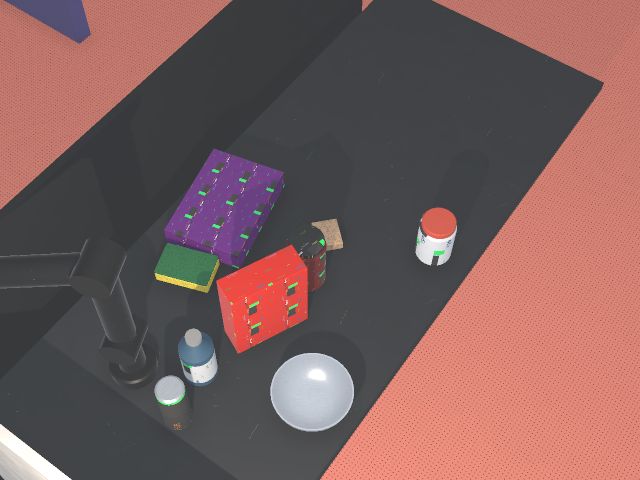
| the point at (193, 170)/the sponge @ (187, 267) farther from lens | the point at (193, 170) |
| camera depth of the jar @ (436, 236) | 1.79 meters |
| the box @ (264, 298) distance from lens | 1.65 meters |
